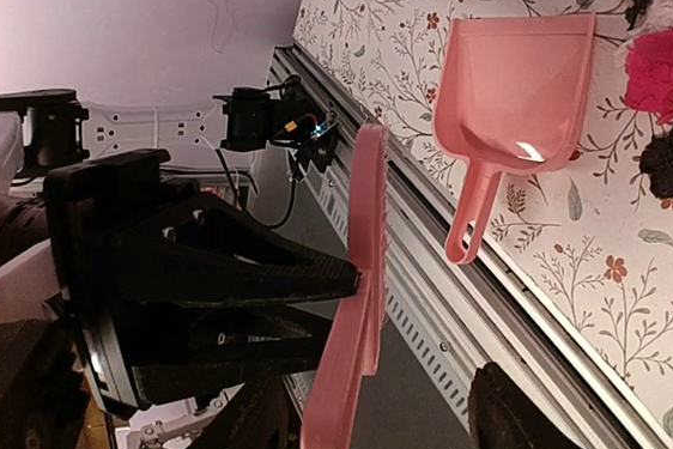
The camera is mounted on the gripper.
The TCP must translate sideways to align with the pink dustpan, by 0.114 m right.
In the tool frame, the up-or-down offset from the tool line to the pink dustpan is 0.005 m up.
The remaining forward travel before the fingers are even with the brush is 0.039 m.
